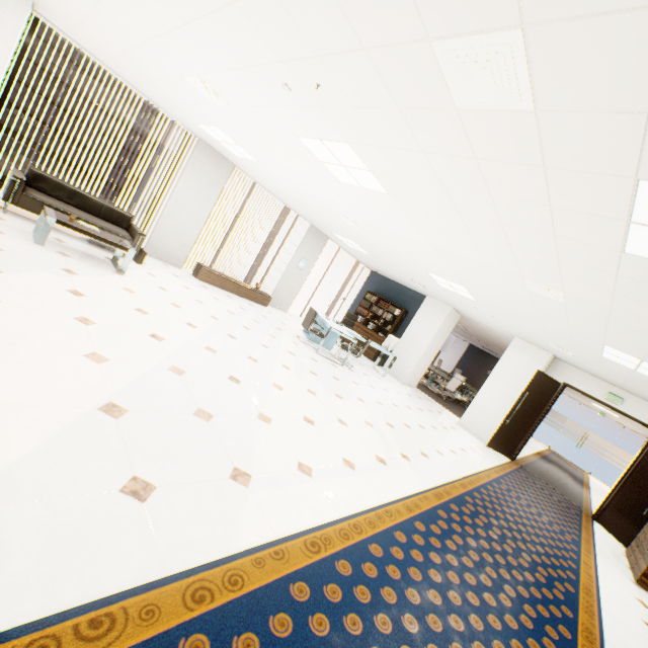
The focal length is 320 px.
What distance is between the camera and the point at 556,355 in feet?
27.9

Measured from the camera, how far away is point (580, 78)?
151 centimetres

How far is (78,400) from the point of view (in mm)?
2289

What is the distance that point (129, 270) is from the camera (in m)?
5.84

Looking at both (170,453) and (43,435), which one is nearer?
(43,435)

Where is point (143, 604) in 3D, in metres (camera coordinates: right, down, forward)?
(-0.78, 1.21, 1.39)

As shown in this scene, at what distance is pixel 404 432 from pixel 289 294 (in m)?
6.70

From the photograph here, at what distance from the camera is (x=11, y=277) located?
132 inches

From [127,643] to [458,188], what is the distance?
3746 mm

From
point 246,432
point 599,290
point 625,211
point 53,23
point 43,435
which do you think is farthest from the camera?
point 53,23

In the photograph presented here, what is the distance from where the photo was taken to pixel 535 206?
2674 mm

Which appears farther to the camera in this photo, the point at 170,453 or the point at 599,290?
the point at 599,290

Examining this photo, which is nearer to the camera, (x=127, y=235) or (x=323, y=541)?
(x=323, y=541)

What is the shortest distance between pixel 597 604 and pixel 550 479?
6.67 m

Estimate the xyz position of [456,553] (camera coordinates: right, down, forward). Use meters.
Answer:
(1.26, 2.18, 3.08)

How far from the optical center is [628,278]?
294 centimetres

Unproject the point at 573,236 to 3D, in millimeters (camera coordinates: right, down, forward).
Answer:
(2144, -752, 2783)

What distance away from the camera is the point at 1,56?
4895 millimetres

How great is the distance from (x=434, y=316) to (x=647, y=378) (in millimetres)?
5591

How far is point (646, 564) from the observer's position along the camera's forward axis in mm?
5102

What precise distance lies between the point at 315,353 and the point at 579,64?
6.81 metres

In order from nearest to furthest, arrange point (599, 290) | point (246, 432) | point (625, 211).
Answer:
1. point (625, 211)
2. point (246, 432)
3. point (599, 290)

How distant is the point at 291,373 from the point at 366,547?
3224mm
